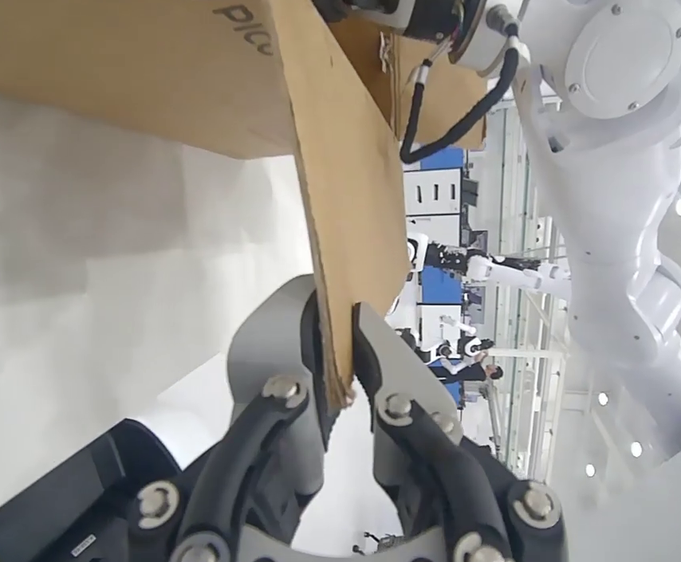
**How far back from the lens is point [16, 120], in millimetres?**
Close to 191 millimetres.

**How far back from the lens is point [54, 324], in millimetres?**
Close to 208 millimetres.

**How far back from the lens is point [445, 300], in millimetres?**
Close to 5963 millimetres.

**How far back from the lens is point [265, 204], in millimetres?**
Close to 456 millimetres.

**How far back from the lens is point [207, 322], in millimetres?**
Close to 346 millimetres.

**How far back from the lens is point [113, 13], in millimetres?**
Close to 126 millimetres.

